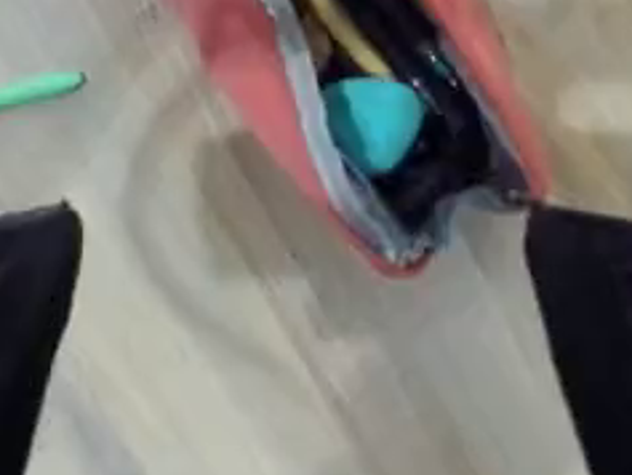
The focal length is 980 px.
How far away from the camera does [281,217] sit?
1.420 feet

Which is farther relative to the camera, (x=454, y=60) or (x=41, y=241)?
(x=454, y=60)

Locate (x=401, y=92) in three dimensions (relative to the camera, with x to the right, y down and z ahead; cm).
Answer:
(3.4, -5.8, 38.4)

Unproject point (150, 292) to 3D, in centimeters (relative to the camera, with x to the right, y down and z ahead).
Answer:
(-7.5, 2.4, 44.5)

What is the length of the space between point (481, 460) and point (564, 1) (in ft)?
0.688

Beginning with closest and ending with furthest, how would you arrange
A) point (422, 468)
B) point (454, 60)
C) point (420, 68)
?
point (454, 60) < point (420, 68) < point (422, 468)

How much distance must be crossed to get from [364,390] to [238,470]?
0.071 metres

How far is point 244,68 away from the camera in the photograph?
34.2 centimetres

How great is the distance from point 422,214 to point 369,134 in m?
0.038

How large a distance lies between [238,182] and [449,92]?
0.104 meters

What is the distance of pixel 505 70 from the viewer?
336 mm

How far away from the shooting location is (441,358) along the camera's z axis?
1.465 ft

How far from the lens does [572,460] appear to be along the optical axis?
1.497 feet

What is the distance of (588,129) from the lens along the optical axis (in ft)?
1.370

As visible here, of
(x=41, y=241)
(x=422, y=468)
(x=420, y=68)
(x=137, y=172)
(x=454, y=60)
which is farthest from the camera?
(x=422, y=468)

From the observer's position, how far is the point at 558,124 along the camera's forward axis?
41.8 cm

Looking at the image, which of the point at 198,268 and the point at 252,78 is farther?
the point at 198,268

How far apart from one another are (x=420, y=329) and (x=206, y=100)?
5.51 inches

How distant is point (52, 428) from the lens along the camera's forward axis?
18.24 inches

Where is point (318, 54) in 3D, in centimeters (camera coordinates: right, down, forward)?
(0.1, -7.2, 38.2)

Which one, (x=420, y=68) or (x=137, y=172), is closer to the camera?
(x=420, y=68)

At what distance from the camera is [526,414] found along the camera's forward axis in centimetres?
45.2

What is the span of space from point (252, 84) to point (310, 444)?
0.191m
